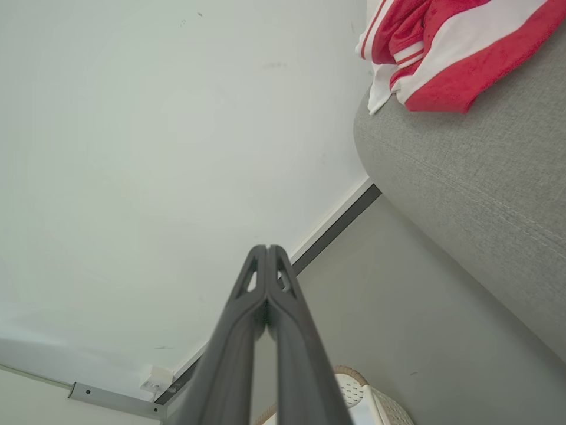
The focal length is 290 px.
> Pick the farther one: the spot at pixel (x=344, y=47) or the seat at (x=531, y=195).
the spot at pixel (x=344, y=47)
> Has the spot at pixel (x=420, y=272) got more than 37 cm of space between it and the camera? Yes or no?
yes
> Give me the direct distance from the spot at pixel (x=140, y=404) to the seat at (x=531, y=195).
112.3 cm
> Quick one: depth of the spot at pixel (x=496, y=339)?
43.0 cm
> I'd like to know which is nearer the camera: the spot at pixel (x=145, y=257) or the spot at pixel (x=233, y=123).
the spot at pixel (x=233, y=123)
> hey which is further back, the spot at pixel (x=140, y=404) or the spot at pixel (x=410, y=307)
the spot at pixel (x=140, y=404)
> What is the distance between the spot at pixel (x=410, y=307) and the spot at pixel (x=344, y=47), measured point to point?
54.9 cm
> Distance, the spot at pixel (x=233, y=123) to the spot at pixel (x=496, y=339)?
63.1 cm
